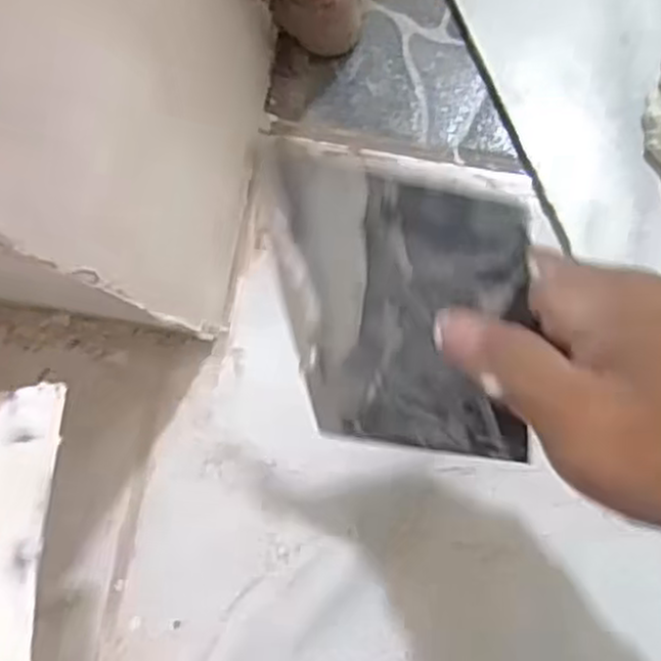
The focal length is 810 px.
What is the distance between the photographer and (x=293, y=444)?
426 mm

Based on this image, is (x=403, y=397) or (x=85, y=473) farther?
(x=85, y=473)

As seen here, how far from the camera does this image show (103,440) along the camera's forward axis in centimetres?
43.9

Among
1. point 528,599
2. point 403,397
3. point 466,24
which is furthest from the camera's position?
point 466,24

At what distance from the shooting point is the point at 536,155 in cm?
42.6

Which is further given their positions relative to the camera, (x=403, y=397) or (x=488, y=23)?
(x=488, y=23)

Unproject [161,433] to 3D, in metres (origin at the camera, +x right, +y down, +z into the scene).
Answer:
(-0.091, 0.056, 0.437)

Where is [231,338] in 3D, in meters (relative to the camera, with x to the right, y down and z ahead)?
(-0.053, 0.004, 0.438)

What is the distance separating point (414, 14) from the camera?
17.78 inches

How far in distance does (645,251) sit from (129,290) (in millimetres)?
259

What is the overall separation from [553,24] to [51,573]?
1.305 feet

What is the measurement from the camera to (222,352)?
438 millimetres

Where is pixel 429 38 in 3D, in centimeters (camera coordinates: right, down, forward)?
(5.5, -16.0, 44.9)

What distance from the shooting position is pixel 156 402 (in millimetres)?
439

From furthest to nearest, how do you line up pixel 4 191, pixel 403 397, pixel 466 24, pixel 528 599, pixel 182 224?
pixel 466 24 > pixel 528 599 > pixel 182 224 > pixel 403 397 > pixel 4 191

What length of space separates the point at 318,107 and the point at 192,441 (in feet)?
0.638

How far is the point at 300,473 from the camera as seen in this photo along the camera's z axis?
1.392ft

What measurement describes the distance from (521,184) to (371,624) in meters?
0.245

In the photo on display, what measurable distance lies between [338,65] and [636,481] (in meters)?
0.315

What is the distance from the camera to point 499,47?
43.9 cm

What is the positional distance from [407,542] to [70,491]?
0.182 metres

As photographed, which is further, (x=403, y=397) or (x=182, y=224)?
(x=182, y=224)

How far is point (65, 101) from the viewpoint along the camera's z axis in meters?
0.244
